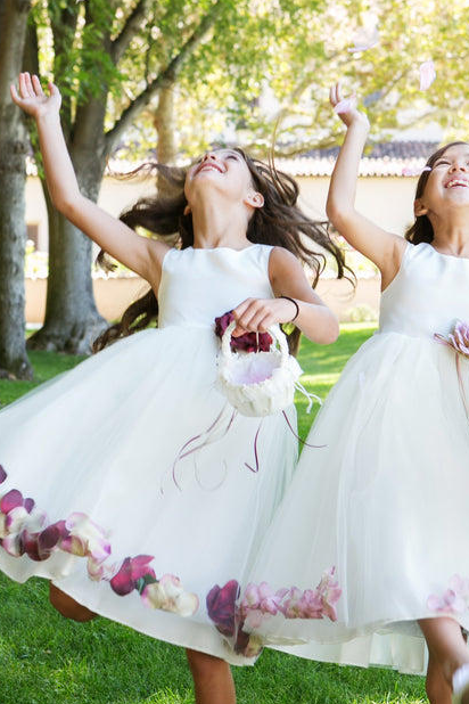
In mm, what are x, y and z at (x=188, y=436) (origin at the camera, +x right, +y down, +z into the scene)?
(-106, 195, 2711)

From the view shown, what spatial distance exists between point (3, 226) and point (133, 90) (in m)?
5.32

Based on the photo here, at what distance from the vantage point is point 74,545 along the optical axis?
8.32 feet

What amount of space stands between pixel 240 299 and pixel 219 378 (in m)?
0.43

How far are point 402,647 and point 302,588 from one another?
709 mm

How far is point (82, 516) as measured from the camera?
8.42ft

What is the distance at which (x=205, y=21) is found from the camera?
43.7ft

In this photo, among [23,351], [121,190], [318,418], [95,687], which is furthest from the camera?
[121,190]

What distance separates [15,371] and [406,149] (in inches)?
816

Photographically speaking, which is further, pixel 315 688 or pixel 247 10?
pixel 247 10

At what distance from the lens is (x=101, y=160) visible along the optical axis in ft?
44.1

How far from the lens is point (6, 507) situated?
8.49ft

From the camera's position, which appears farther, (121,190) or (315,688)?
(121,190)

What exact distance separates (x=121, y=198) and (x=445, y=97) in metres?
10.1

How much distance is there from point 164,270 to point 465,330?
81 centimetres

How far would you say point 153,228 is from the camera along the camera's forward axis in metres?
3.36

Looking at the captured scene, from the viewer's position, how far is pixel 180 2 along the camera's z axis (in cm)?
1162

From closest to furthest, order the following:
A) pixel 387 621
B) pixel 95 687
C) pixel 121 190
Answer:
pixel 387 621 → pixel 95 687 → pixel 121 190

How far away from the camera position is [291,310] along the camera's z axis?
8.94ft

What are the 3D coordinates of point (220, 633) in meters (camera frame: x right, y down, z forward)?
(-0.03, 0.62, 2.59)

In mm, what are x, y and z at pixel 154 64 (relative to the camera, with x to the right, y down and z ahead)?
(-1113, -3984, 16122)

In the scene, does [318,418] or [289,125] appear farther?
[289,125]

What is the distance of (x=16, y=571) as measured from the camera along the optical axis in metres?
2.60
